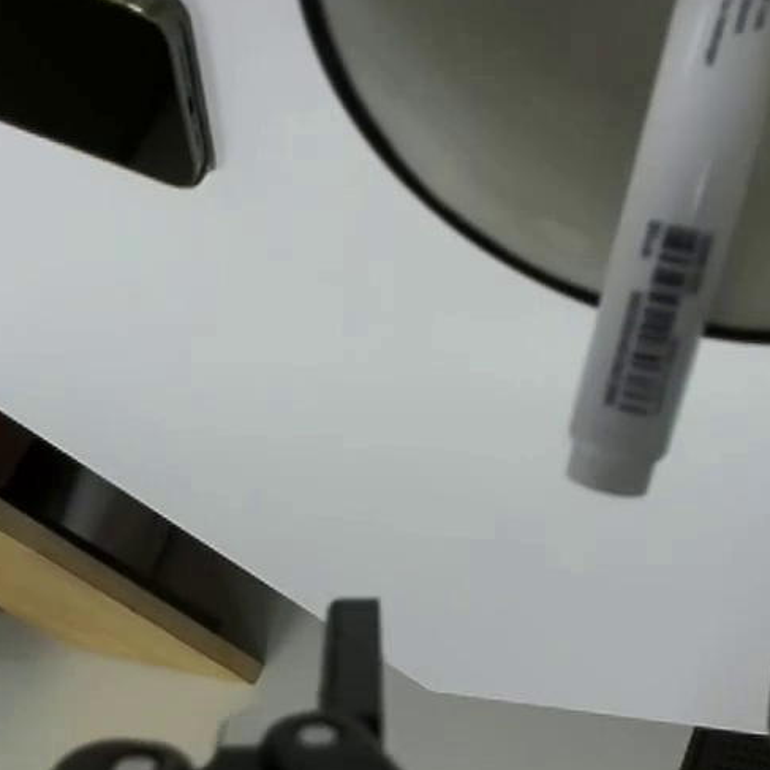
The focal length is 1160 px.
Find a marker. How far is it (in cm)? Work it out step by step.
Location: (709, 38)
Edge pixels: (625, 199), (731, 231)
Span in the image = √((731 − 625)² + (231 − 199)²) = 111 px
Physical span ≈ 1.5 cm
Distance from the camera = focal length × physical span ÷ span in the image = 1160 × 1.5 ÷ 111 = 15.7 cm
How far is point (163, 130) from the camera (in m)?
0.327
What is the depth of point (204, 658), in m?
1.462
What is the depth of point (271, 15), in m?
0.276
